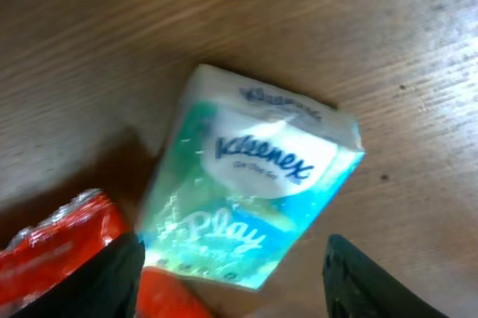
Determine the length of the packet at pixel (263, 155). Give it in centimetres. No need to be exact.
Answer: I'd guess 7 centimetres.
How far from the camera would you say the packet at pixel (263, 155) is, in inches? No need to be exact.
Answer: It's 4 inches away.
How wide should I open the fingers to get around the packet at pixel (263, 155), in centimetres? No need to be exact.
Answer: Maybe 5 centimetres.
